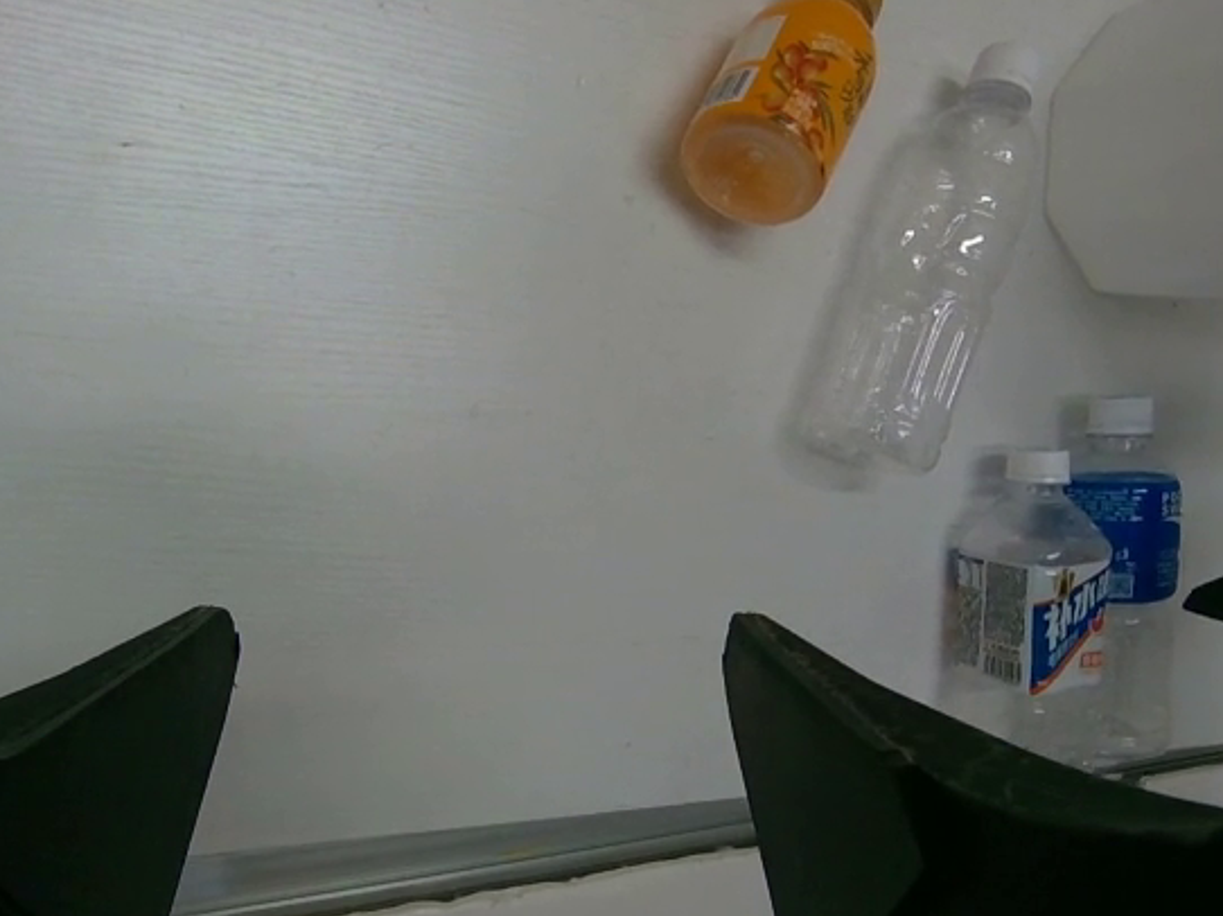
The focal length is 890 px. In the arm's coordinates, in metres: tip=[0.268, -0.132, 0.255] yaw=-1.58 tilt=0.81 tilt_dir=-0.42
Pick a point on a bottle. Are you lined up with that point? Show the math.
Bottle: pixel (766, 138)
Where the gripper would land if lowered vertically: (271, 486)
Gap right in the image ≈ 0.189 m
Gap up in the image ≈ 0.139 m
Image right, in the arm's axes = (cos(yaw), sin(yaw)) = (cos(-1.58), sin(-1.58)) = (-0.009, -1.000)
Image up, in the arm's axes = (-sin(yaw), cos(yaw)) = (1.000, -0.009)
Move = gap right * image right + gap up * image up = 0.189 * (-0.009, -1.000) + 0.139 * (1.000, -0.009) = (0.137, -0.190) m
New position = tip + move = (0.268, -0.132) + (0.137, -0.190) = (0.405, -0.322) m
Length of the move = sqrt(0.137^2 + (-0.190)^2) = 0.234 m
Lined up (within 0.02 m)? 0.234 >= 0.02, so no
